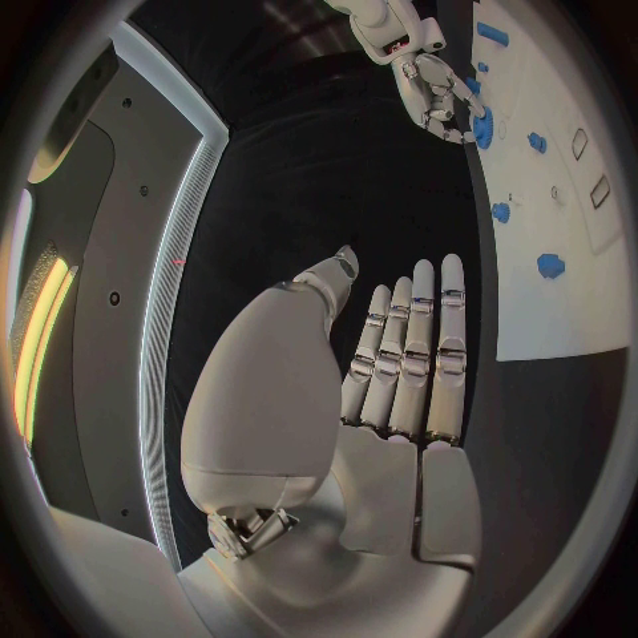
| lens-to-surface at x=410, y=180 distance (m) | 0.616 |
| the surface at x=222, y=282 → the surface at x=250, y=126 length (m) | 1.154 |
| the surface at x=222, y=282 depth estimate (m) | 0.872 |
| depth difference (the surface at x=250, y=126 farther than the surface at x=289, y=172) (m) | 0.265 |
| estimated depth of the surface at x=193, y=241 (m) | 1.070 |
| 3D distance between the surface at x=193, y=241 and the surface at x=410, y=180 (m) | 1.388 |
